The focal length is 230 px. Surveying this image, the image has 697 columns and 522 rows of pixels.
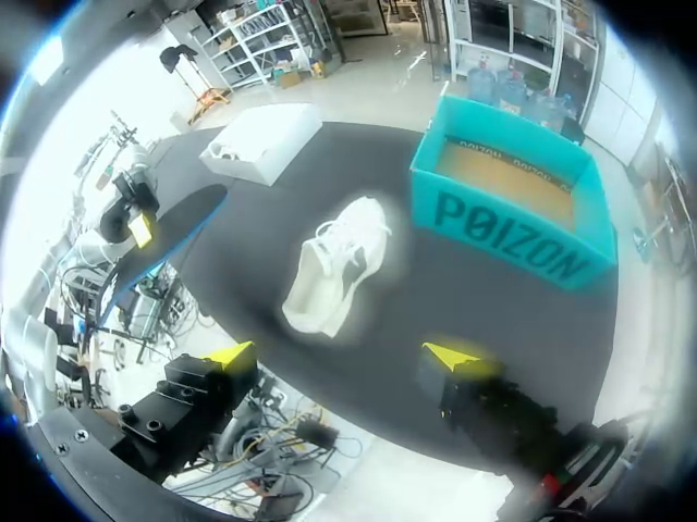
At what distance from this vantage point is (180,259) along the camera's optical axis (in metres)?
0.638

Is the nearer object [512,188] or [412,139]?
[512,188]

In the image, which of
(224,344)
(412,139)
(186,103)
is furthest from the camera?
(186,103)

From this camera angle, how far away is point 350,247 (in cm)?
37.9

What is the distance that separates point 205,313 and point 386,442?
1459 millimetres

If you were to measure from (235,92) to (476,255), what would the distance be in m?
5.193

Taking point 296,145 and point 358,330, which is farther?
point 296,145

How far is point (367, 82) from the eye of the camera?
7.086ft

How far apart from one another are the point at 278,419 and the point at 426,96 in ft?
9.689

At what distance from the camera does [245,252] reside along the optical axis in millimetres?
552

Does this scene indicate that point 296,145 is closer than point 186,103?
Yes

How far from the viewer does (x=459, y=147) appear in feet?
1.586

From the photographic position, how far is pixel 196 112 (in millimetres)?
3234

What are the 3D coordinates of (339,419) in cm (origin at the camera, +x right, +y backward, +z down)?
(-0.8, -90.6, 73.4)

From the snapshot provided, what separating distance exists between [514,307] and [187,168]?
1.349 m

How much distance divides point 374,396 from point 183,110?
5228 millimetres

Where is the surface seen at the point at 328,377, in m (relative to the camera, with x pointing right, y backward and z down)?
(-0.023, -0.390, 0.212)

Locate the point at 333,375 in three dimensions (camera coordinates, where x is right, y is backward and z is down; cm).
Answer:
(-1.3, -38.9, 20.7)

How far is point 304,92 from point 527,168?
3.018 meters

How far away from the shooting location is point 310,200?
55.2 cm

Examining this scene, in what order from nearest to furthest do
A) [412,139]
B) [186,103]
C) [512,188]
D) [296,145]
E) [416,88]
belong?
[512,188] < [412,139] < [296,145] < [416,88] < [186,103]

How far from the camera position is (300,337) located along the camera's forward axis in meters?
0.433

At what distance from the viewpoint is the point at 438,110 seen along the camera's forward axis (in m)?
0.377
